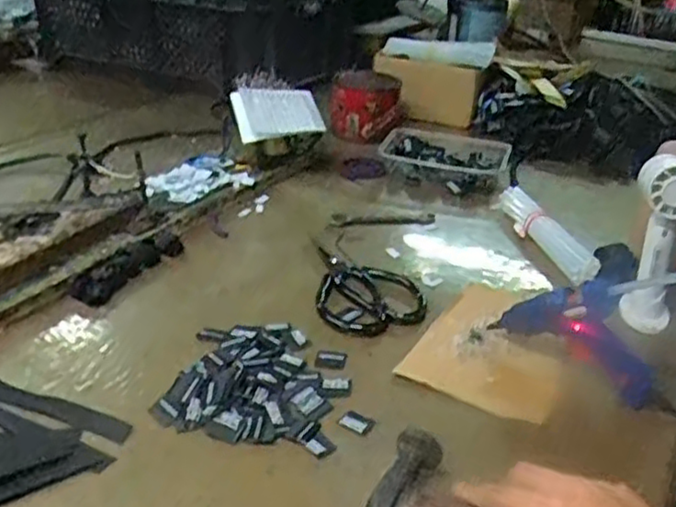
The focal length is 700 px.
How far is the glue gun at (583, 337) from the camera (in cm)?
57.3
